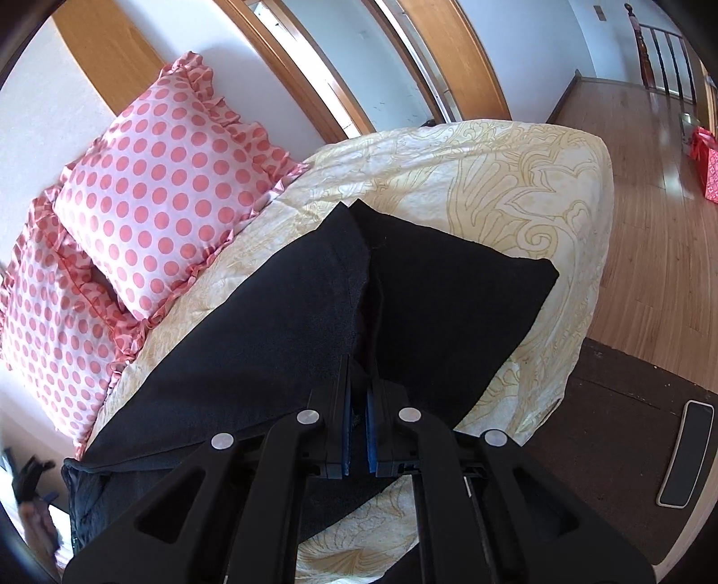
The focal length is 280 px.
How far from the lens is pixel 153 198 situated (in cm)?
33.3

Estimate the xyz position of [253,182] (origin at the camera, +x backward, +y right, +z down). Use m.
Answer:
(-0.417, -0.177, -0.184)

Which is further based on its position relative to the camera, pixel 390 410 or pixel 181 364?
pixel 181 364

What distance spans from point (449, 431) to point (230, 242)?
1.360ft

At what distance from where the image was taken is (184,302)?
1.173 ft

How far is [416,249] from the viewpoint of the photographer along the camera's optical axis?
151mm

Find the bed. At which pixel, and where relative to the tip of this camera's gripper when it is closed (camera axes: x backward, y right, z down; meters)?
(516, 180), offset (-0.025, 0.106, -0.112)

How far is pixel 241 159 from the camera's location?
39.9cm

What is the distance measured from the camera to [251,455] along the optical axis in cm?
6.5

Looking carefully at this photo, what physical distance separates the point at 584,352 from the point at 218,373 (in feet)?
1.382

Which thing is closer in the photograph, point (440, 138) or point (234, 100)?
point (440, 138)

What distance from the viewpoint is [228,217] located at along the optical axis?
39.9cm

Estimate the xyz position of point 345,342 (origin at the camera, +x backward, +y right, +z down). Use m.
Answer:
(-0.135, -0.007, 0.025)

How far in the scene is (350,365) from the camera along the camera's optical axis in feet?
0.339

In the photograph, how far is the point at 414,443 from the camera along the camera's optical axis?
0.221 feet

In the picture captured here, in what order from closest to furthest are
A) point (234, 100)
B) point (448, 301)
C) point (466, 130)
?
point (448, 301) → point (466, 130) → point (234, 100)

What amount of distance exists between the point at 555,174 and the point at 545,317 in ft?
0.349

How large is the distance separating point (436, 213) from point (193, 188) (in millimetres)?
378
